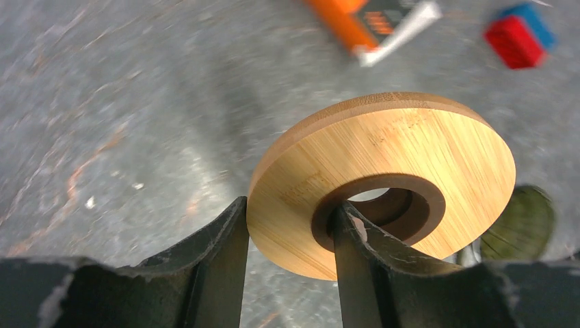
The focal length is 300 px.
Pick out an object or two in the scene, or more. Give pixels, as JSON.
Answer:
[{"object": "tan wooden ring", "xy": [383, 171]}]

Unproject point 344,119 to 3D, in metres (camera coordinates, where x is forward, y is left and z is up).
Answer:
(0.103, -0.017, 0.016)

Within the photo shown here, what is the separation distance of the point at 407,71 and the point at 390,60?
24mm

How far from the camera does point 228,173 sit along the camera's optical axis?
315 millimetres

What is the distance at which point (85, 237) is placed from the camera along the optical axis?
0.971 ft

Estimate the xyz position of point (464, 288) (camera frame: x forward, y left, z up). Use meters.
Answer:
(0.040, -0.023, -0.017)

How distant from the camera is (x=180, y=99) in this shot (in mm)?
291

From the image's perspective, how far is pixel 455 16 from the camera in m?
0.338

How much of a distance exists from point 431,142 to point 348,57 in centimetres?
23.6

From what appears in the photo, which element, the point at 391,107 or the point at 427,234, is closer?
the point at 391,107

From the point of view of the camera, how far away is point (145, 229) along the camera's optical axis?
0.307 m

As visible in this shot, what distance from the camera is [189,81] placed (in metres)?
0.290

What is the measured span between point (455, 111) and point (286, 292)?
12.37 inches

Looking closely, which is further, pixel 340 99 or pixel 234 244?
pixel 340 99

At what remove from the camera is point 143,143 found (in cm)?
29.1

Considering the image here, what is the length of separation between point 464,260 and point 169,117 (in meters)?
0.399

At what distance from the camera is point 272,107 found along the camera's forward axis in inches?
12.29

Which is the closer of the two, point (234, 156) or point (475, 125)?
point (475, 125)
